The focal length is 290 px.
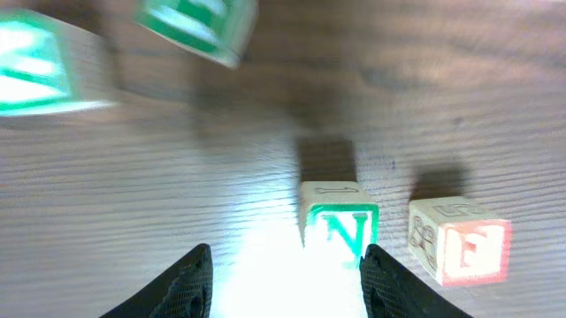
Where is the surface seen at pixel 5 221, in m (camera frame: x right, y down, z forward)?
(-0.134, 0.030, 0.136)

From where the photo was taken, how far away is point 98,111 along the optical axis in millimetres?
128

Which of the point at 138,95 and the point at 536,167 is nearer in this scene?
the point at 138,95

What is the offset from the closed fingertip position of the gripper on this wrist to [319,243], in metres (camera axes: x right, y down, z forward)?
(0.015, 0.001, 0.022)

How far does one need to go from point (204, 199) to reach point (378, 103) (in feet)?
0.316

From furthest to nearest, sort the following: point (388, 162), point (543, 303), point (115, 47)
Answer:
point (543, 303) > point (388, 162) > point (115, 47)

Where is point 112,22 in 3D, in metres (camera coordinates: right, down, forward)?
(-0.073, -0.058, 0.121)

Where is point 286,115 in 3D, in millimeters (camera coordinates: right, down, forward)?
(1, -21, 135)

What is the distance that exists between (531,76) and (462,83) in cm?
3.5

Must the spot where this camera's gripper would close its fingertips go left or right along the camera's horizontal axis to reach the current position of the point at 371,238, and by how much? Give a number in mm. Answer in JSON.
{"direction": "right", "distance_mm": 37}

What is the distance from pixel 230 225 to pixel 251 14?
0.327 ft

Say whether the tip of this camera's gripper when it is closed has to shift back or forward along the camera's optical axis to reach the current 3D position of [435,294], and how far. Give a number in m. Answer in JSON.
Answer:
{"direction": "back", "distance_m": 0.032}

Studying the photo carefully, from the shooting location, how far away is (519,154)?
148 mm

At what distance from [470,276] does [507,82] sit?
0.095 m

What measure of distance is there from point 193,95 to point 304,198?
0.224ft

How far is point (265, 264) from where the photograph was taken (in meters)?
0.151

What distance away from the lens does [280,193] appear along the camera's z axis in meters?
0.143

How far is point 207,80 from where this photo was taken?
12.9 cm

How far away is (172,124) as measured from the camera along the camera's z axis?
0.132 metres

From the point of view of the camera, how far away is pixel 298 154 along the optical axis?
14.0 centimetres

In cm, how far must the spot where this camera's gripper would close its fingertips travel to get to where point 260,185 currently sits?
5.2

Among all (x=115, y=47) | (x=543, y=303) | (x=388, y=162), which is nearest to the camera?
(x=115, y=47)

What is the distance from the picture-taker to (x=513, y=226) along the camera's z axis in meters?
0.158

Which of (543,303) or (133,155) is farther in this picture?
(543,303)

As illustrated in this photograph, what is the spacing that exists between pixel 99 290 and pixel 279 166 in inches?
4.50

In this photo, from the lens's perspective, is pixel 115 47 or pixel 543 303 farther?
pixel 543 303

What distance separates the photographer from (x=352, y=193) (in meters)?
0.126
